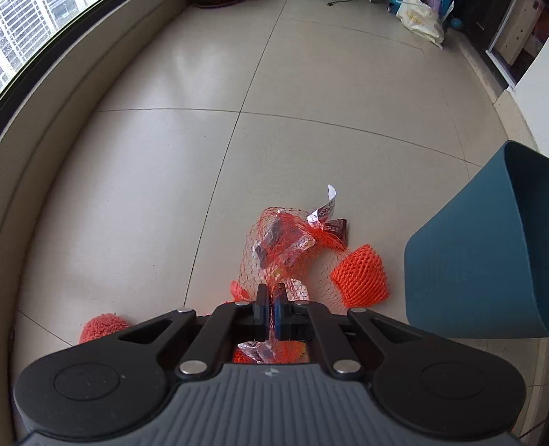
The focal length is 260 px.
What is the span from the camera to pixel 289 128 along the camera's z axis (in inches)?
21.55

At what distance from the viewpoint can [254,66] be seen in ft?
2.108

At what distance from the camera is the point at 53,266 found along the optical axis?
422mm

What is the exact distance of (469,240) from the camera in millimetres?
234

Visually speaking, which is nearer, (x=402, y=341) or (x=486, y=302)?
(x=402, y=341)

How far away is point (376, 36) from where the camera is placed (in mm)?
759

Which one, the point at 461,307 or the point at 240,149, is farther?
the point at 240,149

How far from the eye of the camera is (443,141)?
0.557 metres

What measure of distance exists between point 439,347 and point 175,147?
1.885 ft

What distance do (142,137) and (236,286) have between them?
419mm

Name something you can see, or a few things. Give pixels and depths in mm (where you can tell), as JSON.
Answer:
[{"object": "window ledge", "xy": [63, 110]}, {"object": "dark red wrapper", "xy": [337, 227], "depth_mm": 444}, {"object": "orange foam fruit sleeve", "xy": [360, 276], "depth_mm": 385}, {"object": "orange net bag", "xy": [283, 246]}, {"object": "white paper strip", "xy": [327, 208]}]

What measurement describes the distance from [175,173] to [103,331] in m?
0.332

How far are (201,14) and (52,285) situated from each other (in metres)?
1.117

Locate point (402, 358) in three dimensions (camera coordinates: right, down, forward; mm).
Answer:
(36, 38, 61)

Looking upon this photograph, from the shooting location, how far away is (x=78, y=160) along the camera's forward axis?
1.723ft

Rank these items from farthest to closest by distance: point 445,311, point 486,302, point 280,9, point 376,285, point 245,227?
1. point 280,9
2. point 245,227
3. point 376,285
4. point 445,311
5. point 486,302

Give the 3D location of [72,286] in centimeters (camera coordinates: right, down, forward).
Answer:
(-41.2, 12.7, 40.8)

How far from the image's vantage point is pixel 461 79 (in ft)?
2.284
